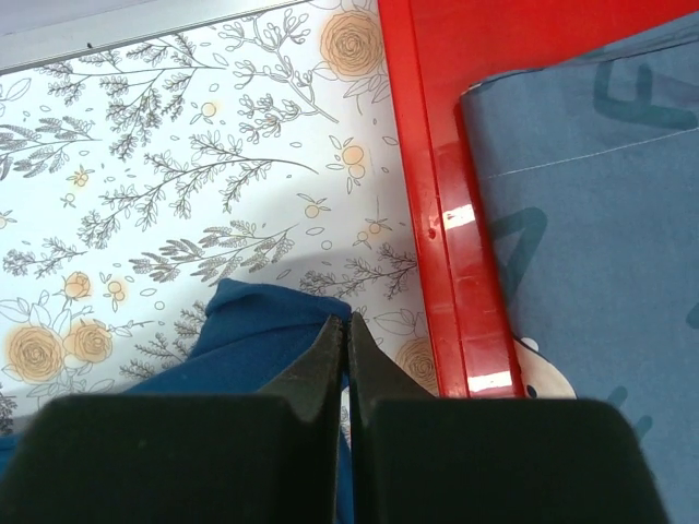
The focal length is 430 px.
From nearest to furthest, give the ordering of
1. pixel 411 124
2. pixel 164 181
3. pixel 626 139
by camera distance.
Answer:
pixel 411 124
pixel 626 139
pixel 164 181

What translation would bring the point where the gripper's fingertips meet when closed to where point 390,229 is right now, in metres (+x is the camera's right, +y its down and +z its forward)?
(0.026, -0.042, 0.114)

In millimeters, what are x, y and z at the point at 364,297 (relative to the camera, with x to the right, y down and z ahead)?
(9, 19, 269)

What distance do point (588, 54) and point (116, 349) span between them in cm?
33.7

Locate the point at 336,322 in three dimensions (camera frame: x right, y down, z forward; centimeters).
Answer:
(-0.4, 1.7, 13.4)

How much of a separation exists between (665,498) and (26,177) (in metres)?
0.430

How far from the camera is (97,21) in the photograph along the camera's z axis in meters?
0.264

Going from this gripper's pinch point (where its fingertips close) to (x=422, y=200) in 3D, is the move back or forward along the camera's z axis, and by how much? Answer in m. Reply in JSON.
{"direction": "forward", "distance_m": 0.036}

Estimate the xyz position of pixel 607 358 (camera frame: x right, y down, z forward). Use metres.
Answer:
(0.138, 0.049, 0.227)

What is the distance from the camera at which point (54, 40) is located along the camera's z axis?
266 mm

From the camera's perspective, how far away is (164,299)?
0.911ft

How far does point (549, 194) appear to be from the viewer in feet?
0.715

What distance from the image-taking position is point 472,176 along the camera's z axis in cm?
24.7

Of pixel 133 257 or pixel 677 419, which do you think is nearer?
pixel 677 419

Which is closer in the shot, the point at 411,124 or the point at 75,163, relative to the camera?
the point at 411,124

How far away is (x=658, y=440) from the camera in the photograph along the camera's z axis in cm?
23.3

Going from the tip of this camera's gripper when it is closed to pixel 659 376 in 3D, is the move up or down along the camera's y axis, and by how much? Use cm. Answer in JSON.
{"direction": "down", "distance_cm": 4.0}

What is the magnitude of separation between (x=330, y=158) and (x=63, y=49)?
182mm

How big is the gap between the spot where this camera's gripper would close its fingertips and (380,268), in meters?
0.120

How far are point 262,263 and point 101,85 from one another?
0.495 feet

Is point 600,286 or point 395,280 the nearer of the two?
point 600,286

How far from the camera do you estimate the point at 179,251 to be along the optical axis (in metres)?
0.273

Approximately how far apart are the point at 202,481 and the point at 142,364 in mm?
287

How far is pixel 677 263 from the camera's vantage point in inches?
8.78

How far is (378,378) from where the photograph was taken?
89 mm

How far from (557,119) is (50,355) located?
342 millimetres

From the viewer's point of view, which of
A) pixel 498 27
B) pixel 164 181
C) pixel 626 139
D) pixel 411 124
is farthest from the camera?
pixel 164 181
